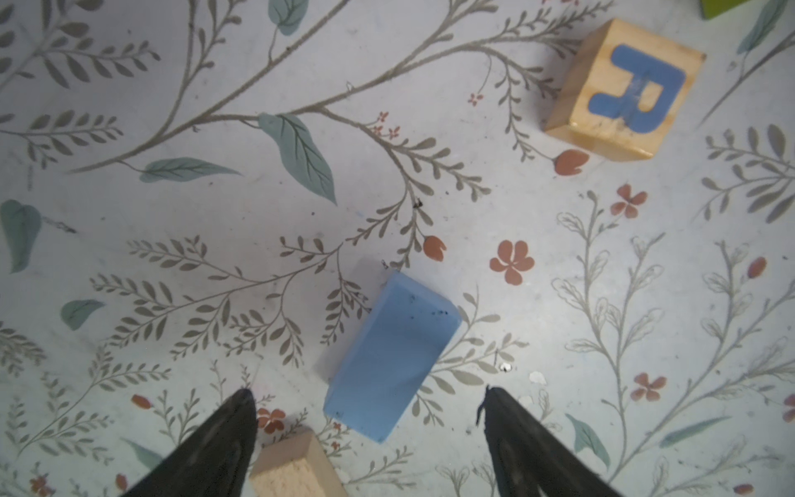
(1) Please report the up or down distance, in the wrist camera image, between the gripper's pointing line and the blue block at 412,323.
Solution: 0.018 m up
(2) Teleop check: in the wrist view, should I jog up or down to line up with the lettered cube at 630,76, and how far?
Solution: 0.093 m up
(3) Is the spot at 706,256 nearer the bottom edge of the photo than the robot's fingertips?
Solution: no
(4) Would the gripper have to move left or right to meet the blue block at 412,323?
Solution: right
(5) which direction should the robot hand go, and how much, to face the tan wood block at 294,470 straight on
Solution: 0.033 m left and 0.047 m down
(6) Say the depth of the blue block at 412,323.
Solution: 0.103 m
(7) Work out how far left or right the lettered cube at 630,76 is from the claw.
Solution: 0.079 m right
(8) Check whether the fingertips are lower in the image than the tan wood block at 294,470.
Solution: no
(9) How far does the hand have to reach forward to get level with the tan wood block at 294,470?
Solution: 0.006 m
